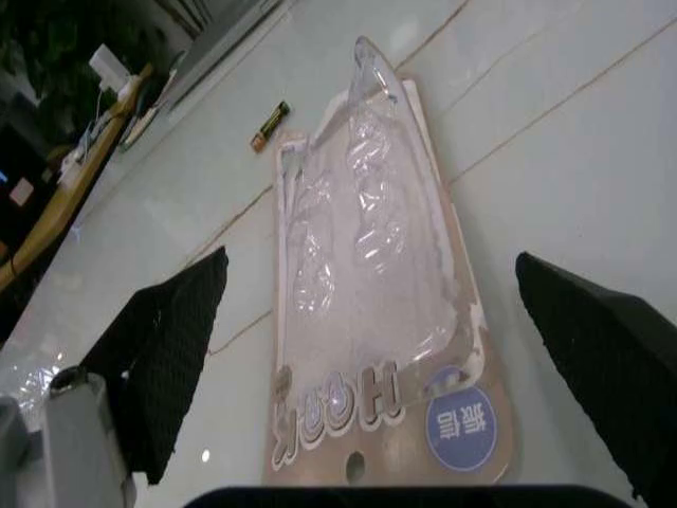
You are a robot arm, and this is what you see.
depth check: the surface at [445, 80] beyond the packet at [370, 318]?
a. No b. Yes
b
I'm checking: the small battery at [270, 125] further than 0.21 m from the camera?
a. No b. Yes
b
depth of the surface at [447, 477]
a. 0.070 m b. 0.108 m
b
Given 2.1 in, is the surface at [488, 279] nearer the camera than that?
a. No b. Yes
a
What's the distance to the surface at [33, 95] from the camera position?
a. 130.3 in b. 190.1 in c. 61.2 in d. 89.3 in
d
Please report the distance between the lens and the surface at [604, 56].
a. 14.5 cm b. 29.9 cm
a
